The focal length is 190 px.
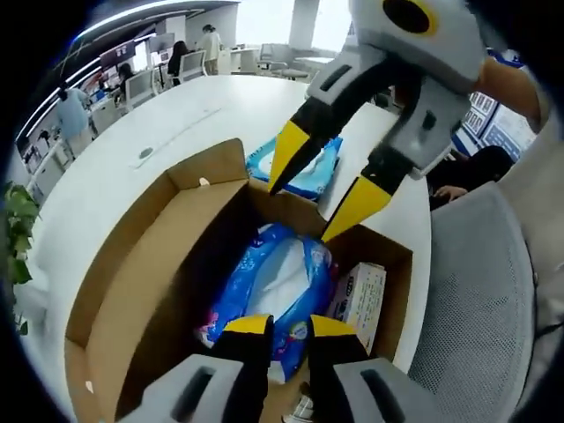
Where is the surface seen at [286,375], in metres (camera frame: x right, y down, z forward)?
(-0.003, 0.121, 0.119)

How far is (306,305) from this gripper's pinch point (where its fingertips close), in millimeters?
16

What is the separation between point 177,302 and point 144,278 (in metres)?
0.043

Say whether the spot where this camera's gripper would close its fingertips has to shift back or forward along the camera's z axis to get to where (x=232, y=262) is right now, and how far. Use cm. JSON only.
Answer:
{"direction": "forward", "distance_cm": 3.7}

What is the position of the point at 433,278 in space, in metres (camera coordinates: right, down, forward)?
(0.233, 0.081, 0.231)

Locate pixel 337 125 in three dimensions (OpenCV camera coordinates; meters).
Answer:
(0.031, -0.068, 0.106)

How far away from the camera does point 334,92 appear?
86 millimetres

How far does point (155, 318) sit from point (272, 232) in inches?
4.73

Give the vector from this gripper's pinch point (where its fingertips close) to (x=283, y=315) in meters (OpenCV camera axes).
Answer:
(-0.003, 0.012, 0.000)

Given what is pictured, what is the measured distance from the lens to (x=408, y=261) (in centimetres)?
12.8

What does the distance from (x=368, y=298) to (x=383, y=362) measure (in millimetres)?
85

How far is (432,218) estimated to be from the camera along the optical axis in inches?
11.22

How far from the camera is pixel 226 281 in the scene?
0.490 ft

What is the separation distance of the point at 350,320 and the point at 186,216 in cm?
16.6

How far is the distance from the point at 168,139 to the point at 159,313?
407 millimetres

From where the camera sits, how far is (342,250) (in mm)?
161

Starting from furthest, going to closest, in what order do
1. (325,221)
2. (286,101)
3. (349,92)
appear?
(286,101) > (325,221) > (349,92)

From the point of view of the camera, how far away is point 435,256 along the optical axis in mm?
246

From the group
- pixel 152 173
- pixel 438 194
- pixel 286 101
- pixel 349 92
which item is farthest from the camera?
pixel 438 194

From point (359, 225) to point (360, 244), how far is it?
0.021 m

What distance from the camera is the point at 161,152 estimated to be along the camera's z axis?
0.994 feet

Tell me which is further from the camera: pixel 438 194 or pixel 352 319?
pixel 438 194

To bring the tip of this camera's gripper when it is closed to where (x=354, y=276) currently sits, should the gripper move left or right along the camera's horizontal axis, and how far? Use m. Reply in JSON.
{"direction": "right", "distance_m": 0.057}

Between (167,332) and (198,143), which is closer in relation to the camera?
(167,332)

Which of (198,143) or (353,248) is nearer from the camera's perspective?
(353,248)

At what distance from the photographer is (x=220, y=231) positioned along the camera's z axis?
0.451 feet

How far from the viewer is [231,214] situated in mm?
144
